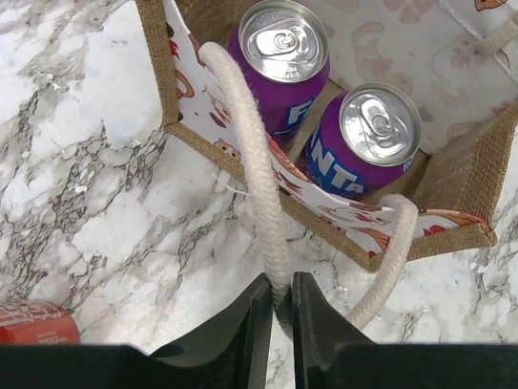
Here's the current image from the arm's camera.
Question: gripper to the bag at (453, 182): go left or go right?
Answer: right

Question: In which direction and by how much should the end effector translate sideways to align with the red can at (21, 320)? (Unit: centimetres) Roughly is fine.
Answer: 14 cm to the left

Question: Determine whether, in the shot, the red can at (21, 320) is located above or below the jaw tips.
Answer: below

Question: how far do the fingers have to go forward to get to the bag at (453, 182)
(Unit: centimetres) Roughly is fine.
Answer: approx. 9 cm

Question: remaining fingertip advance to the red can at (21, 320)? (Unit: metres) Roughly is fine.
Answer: approx. 0.01 m

